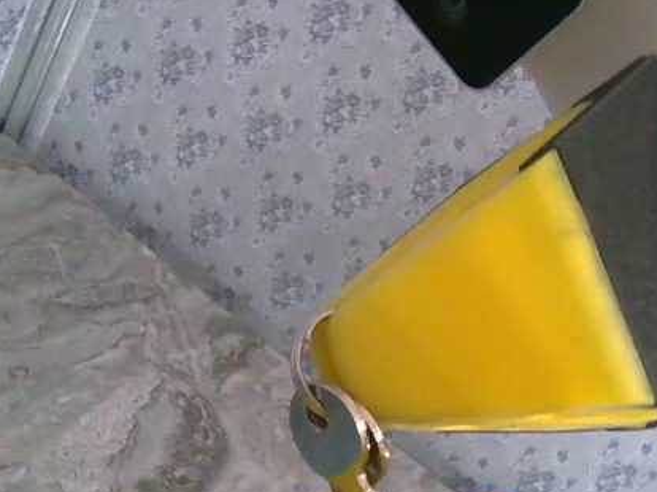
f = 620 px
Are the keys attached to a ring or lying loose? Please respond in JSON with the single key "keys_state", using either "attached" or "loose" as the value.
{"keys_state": "attached"}
depth from camera for the point at (x=292, y=480)
Give it in inches.
20.0 in
How far away from the viewer does the point at (x=594, y=246) sit? Give it in inches.
2.7 in
Find which of the point at (x=222, y=118) and the point at (x=481, y=394) lies farther from the camera.
the point at (x=222, y=118)
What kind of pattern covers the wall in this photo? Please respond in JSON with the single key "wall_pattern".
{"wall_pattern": "floral"}
Compute the depth of the silver key near (x=316, y=432) in camera coordinates. Give it in inches.
3.5 in
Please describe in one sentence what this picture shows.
The picture shows a bright yellow object with a dark grey part, close to a metal ring holding keys, with a marbled grey-brown surface and floral wallpaper behind them.
